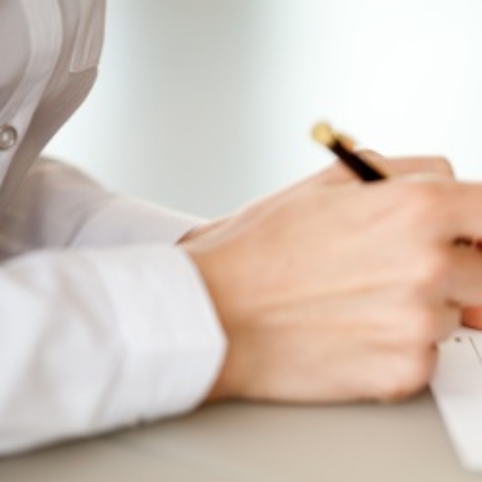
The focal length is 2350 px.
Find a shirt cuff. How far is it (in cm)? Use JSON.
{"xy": [160, 333], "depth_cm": 115.0}
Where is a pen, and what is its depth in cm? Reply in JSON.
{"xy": [376, 173], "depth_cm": 126.1}
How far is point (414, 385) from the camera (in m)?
1.187
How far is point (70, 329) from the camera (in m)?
1.135
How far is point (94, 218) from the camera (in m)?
1.457
